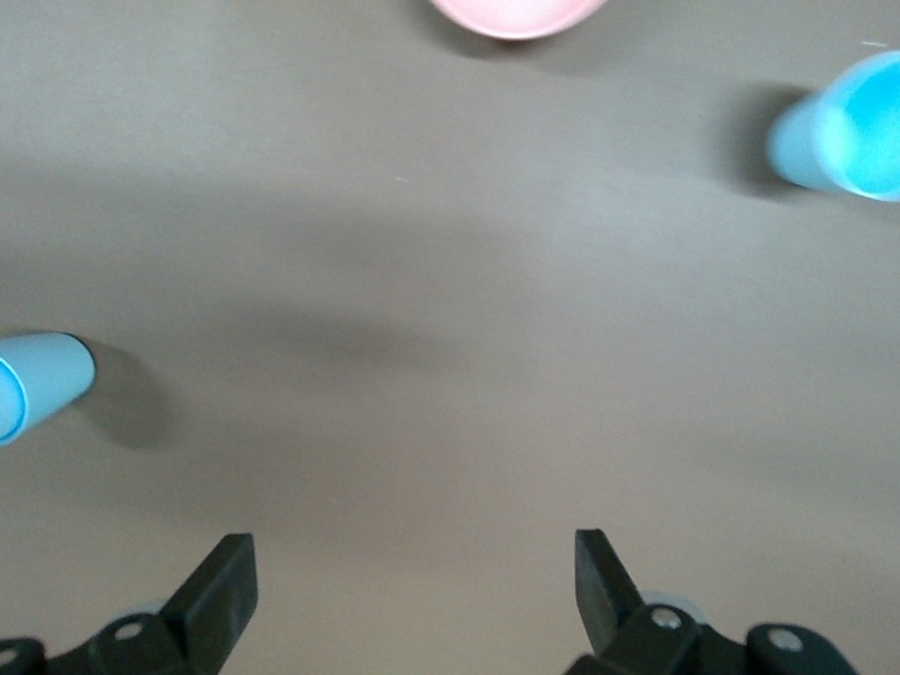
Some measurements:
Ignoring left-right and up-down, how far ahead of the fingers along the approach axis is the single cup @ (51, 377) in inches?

9.9

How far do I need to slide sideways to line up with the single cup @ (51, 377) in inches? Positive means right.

-11.6

